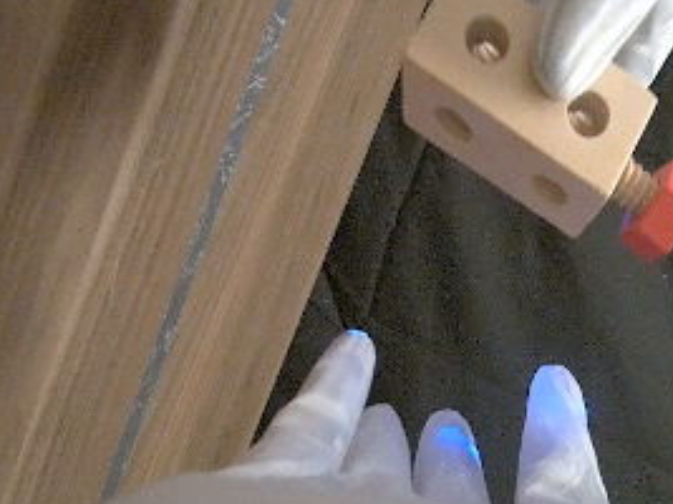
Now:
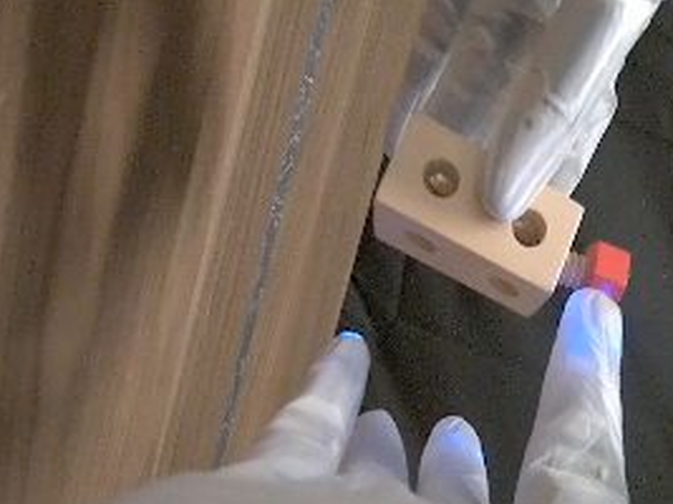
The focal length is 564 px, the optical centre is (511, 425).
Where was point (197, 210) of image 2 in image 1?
[107, 129]
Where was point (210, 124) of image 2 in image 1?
[131, 23]
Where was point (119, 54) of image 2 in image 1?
out of view
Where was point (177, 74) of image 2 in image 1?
out of view
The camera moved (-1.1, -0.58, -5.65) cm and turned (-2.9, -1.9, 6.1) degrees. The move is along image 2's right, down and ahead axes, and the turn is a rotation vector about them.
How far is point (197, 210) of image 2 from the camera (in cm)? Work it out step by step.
Same point in image 1: (107, 129)
Lens distortion: small, but non-square pixels can throw off triangulation
Estimated depth ≈ 29.5 cm
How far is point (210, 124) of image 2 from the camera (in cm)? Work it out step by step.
Same point in image 1: (131, 23)
Lens distortion: small, but non-square pixels can throw off triangulation
Estimated depth ≈ 28.1 cm
